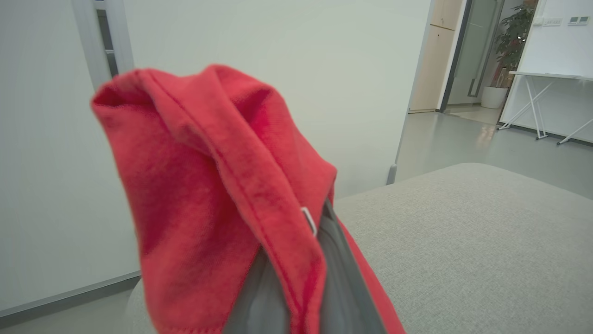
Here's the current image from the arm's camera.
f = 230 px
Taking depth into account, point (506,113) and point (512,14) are 195 cm apart.
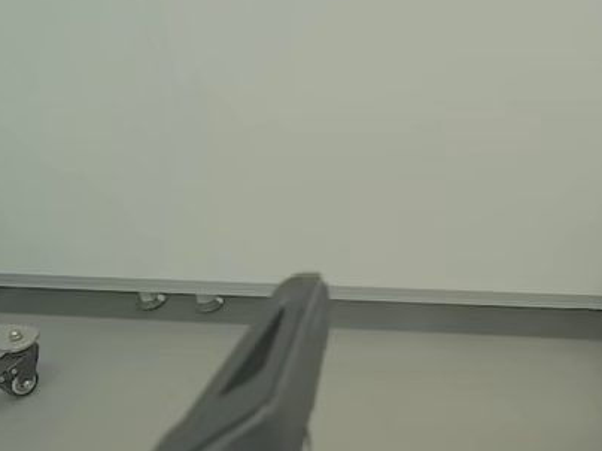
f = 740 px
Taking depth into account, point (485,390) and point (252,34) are 47 cm apart.
